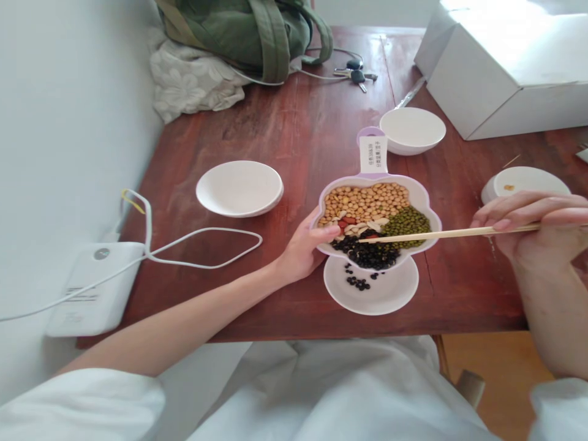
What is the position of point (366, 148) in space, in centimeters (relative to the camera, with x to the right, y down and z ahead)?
(7.4, -10.0, 18.9)

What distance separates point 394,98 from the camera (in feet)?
1.296

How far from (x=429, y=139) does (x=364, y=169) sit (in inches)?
8.25

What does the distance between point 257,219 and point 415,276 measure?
0.861ft

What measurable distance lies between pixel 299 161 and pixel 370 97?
0.276m

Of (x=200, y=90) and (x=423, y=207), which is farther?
(x=200, y=90)

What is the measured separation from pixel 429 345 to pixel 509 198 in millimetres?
456

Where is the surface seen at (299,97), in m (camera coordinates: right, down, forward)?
(0.013, -0.366, 0.433)

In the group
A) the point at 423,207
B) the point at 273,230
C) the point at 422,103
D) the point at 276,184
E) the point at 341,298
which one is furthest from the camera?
the point at 422,103

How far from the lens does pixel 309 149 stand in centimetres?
37.8

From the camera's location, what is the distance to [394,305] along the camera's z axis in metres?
0.215

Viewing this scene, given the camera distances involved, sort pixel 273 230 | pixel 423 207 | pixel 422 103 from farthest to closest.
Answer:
pixel 422 103 → pixel 273 230 → pixel 423 207

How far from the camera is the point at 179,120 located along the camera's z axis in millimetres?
456

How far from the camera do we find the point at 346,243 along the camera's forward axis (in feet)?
0.747

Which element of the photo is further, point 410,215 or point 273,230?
point 273,230

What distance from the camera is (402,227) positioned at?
20.6 cm

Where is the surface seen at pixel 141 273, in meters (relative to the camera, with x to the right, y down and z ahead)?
(-0.221, 0.105, 0.354)

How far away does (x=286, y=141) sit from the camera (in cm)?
39.6

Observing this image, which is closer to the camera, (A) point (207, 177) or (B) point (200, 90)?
(A) point (207, 177)

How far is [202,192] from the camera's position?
0.306 metres

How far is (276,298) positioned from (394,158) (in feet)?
1.256

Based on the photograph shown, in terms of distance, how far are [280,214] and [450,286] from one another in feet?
1.008

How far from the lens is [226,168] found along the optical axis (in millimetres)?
306
